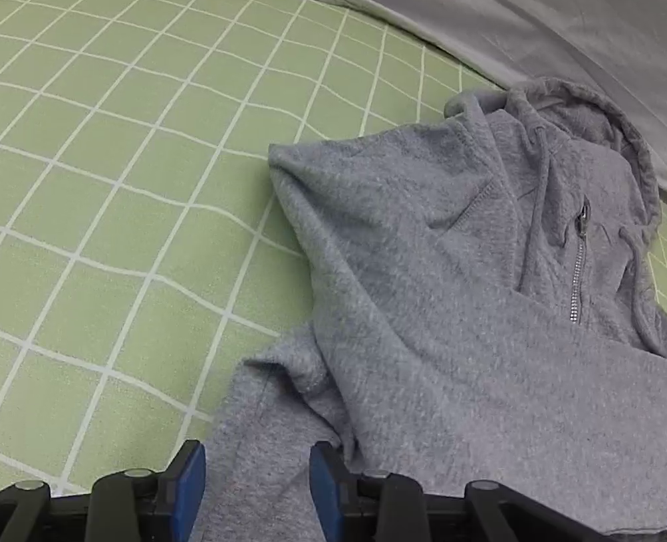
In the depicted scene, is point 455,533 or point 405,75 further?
point 405,75

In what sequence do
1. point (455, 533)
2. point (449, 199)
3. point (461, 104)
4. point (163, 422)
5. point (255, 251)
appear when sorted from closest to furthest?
point (455, 533) < point (163, 422) < point (255, 251) < point (449, 199) < point (461, 104)

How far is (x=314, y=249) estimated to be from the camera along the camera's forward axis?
22.3 cm

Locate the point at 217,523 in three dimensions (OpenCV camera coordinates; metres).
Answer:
(-0.041, 0.092, 0.161)

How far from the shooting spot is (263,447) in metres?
0.183

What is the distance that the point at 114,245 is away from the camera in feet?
0.687

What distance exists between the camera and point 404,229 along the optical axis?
0.235m

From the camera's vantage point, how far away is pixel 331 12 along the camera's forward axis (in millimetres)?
405

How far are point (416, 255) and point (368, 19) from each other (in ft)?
0.970

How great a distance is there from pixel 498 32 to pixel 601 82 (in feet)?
0.405

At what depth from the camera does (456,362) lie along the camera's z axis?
0.222 m

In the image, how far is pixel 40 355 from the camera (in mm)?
171

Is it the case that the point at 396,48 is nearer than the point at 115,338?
No

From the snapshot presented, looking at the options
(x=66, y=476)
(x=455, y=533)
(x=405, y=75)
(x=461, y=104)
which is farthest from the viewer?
(x=405, y=75)

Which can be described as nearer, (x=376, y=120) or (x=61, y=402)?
(x=61, y=402)

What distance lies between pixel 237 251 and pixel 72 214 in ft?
0.266

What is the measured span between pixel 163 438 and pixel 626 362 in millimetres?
264

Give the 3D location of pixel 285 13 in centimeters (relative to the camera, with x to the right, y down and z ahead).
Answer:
(-3.2, -21.6, 37.4)

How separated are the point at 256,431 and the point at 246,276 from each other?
0.074 meters

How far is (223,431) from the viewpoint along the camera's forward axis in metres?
0.180

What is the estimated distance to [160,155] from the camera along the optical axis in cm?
24.6

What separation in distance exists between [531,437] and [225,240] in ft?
0.583

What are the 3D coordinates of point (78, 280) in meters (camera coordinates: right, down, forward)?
(-0.109, 0.002, 0.194)
